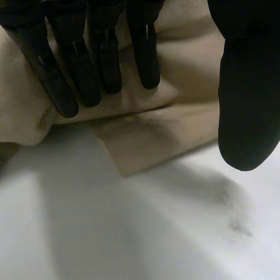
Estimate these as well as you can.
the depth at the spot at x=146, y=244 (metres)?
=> 0.185 metres
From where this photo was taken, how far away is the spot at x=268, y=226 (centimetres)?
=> 18.4 centimetres
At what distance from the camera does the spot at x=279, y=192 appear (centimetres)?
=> 19.6 centimetres
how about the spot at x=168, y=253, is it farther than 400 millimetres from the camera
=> No
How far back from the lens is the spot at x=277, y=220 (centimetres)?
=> 18.5 centimetres
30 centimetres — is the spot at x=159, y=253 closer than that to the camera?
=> Yes
